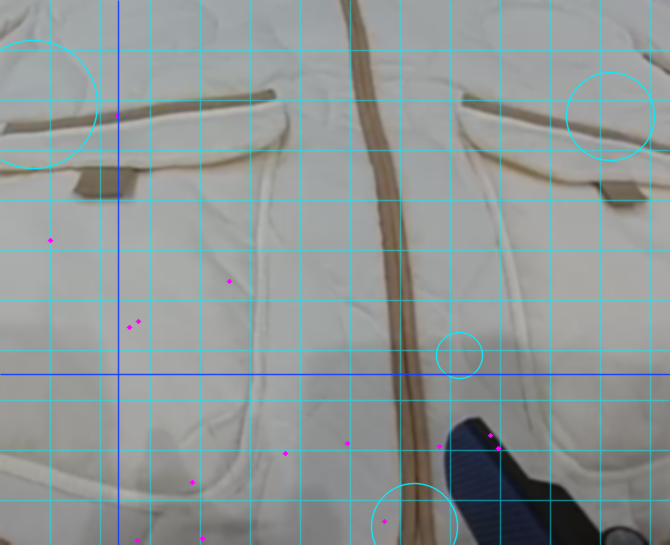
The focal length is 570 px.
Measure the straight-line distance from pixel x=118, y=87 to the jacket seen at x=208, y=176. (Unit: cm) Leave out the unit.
9.9
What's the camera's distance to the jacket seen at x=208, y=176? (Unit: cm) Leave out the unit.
26.8
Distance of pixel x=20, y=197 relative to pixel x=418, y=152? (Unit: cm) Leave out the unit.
20.6
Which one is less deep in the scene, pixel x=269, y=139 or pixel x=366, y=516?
pixel x=366, y=516
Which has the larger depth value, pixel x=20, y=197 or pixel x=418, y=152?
pixel x=418, y=152
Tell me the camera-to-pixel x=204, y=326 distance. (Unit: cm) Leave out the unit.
22.4
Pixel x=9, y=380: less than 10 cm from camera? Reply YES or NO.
NO
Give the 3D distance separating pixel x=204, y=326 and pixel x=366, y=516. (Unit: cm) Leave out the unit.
9.8
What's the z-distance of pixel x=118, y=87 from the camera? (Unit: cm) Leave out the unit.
30.8
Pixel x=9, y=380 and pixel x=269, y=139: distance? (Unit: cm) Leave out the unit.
17.1
